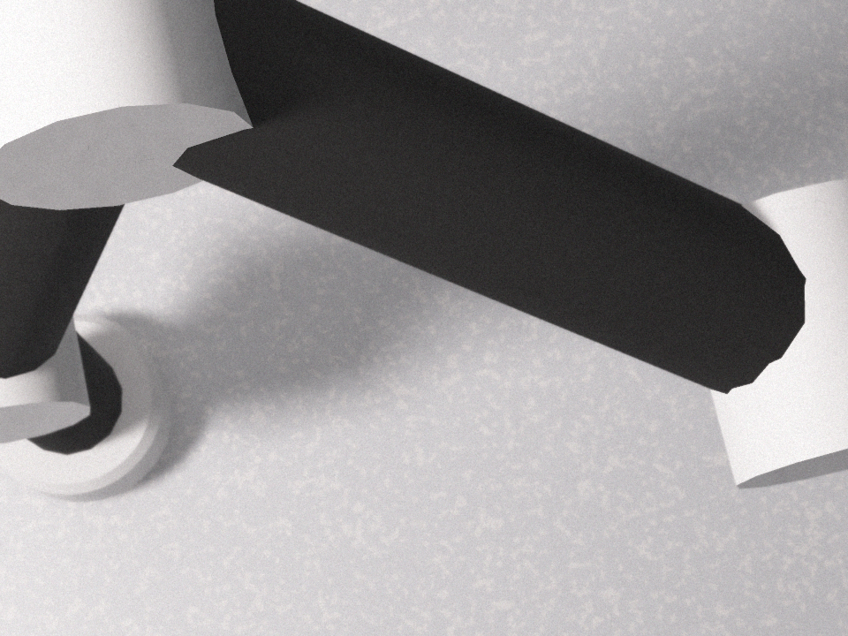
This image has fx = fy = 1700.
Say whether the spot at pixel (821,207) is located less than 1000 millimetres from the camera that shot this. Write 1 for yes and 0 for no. 1
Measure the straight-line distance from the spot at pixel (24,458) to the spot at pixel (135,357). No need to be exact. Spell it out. Sixty-three millimetres
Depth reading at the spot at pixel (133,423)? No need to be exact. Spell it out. Seven hundred nineteen millimetres
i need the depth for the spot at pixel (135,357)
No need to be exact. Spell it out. Seven hundred twenty-six millimetres
